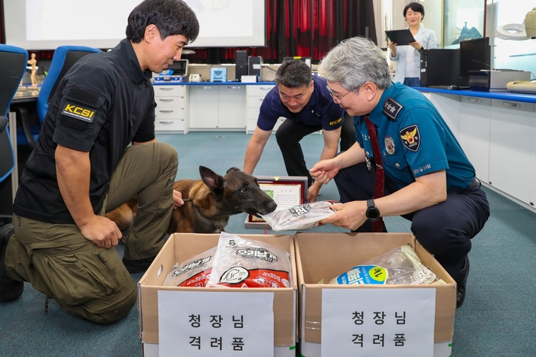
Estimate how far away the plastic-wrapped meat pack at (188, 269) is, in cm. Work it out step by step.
Opposite edges: (163, 284), (212, 263)
Actual size ≈ 16.1 cm
Apparent size = √((212 - 163)² + (284 - 263)²) = 53 px
Focal length ≈ 460 px
Distance from the camera = focal length · actual size / apparent size = 460 · 16.1 / 53 = 139.7 cm
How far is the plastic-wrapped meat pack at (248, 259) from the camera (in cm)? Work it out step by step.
Opposite edges: (212, 263), (290, 265)
Actual size ≈ 22.5 cm
Apparent size = √((290 - 212)² + (265 - 263)²) = 78 px
Distance from the camera = focal length · actual size / apparent size = 460 · 22.5 / 78 = 132.7 cm
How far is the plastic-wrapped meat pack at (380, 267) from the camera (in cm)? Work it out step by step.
Opposite edges: (328, 282), (444, 282)
Actual size ≈ 35.0 cm
Apparent size = 444 - 328 = 116 px
Distance from the camera = focal length · actual size / apparent size = 460 · 35.0 / 116 = 138.8 cm
